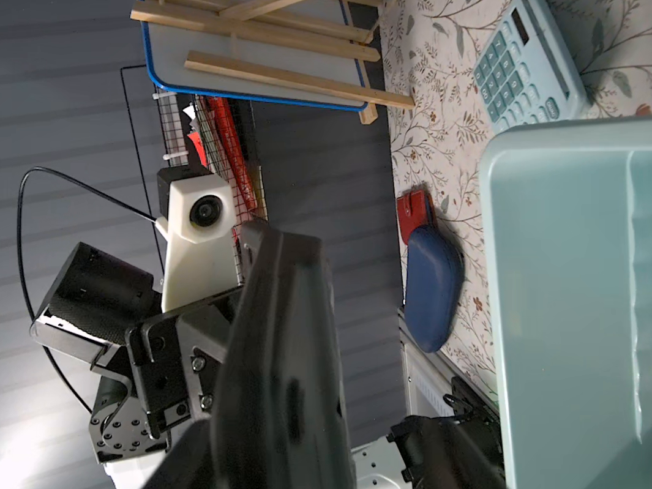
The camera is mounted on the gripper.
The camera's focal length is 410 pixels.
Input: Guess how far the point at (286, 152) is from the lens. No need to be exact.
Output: Around 72 cm.
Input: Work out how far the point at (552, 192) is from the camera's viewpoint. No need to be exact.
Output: Looks like 26 cm.
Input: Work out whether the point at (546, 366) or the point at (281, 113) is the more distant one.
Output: The point at (281, 113) is the farther one.
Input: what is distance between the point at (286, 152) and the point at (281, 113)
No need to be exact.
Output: Roughly 6 cm in a straight line.
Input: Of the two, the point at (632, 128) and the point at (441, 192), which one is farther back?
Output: My answer is the point at (441, 192).
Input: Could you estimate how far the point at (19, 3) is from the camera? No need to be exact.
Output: About 57 cm from the camera.
